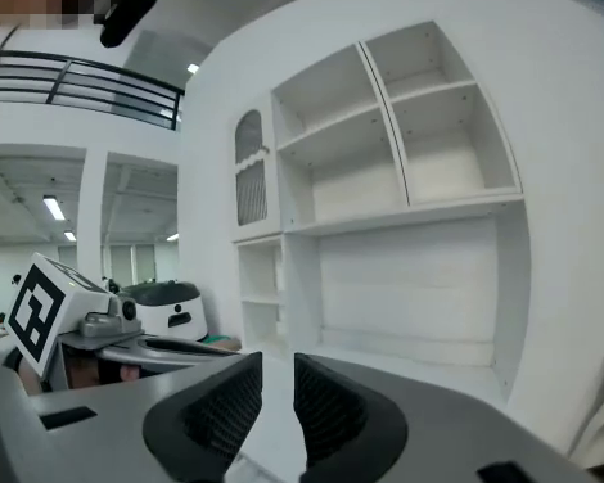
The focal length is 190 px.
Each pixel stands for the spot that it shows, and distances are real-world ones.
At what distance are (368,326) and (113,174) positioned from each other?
10.101ft

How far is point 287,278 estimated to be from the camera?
67.3 centimetres

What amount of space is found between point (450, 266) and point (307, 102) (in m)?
0.93

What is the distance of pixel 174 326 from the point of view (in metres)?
0.99

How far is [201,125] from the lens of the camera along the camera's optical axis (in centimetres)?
164.8

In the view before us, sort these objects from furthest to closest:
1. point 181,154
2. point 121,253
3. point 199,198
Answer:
point 121,253 → point 181,154 → point 199,198

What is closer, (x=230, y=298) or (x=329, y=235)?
(x=329, y=235)

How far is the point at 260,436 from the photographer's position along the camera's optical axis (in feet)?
1.02

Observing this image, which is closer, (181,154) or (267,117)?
(267,117)

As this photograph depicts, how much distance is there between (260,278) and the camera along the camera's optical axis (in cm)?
93.7

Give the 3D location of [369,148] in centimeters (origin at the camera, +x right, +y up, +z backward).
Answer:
(27.8, 38.1, -75.4)

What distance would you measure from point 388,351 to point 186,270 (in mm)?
1801

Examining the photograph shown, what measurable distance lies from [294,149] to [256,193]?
23.0cm

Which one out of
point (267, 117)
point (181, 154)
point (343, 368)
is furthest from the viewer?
point (181, 154)

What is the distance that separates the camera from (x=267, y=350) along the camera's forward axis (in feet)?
2.58

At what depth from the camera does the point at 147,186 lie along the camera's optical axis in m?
2.36

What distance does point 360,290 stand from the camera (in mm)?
771

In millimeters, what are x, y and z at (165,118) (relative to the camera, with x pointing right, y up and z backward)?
(-1729, 1674, -1991)

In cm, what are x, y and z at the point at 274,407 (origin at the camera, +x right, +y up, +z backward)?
(-6.6, -45.4, -41.5)

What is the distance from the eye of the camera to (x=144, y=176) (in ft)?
6.76

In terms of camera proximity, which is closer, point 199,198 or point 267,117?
point 267,117

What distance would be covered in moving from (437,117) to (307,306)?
0.83m

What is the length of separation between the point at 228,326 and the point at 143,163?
2.02 metres
